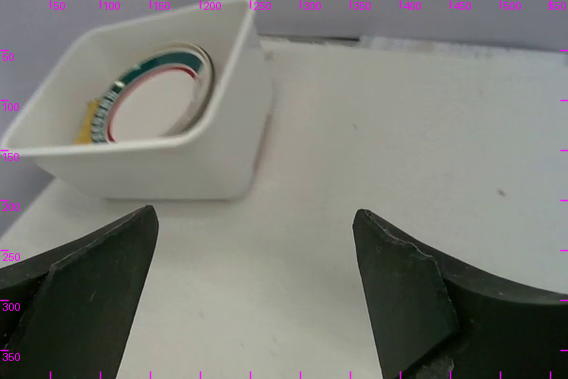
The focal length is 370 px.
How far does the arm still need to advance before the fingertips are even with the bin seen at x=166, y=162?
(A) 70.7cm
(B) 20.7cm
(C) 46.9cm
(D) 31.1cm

B

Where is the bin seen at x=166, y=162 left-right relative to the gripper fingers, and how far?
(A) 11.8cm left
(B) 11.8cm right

A

